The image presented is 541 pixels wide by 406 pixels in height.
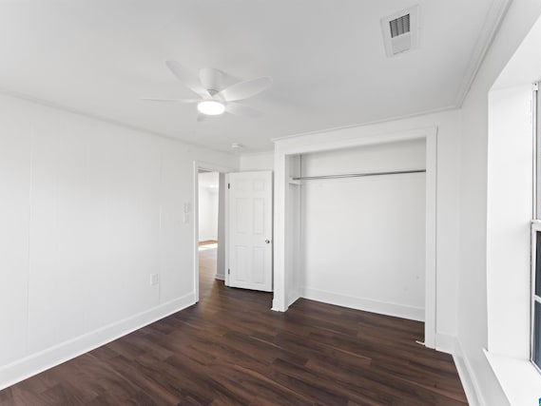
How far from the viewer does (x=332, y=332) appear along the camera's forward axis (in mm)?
2971

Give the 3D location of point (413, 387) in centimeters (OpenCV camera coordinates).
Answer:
(114, 148, 211)

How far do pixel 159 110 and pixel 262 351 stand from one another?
2.61 meters

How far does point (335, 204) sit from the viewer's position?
3865mm

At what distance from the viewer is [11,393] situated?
1.88m

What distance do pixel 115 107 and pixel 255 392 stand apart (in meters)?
2.79

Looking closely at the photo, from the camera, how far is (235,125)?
2.96 meters

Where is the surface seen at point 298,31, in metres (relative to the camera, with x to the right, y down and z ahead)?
(0.14, -0.92, 1.38)

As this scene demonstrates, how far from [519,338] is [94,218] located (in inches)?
137

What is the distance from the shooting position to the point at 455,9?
1.27 meters

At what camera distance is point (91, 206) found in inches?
101

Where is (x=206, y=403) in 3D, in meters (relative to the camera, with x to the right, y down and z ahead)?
(-0.48, 1.49, 1.87)

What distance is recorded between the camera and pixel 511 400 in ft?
4.09

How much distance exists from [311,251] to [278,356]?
5.95 feet

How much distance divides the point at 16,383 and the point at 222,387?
5.55 ft

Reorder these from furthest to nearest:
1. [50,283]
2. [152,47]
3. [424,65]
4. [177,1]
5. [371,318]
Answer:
[371,318] → [50,283] → [424,65] → [152,47] → [177,1]

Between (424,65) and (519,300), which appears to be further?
(424,65)

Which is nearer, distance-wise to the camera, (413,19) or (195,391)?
(413,19)

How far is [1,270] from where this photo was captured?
195 cm

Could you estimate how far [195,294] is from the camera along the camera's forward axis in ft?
12.3

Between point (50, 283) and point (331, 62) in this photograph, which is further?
point (50, 283)

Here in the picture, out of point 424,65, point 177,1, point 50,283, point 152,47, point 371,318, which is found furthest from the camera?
point 371,318

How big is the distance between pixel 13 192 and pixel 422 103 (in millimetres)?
3684
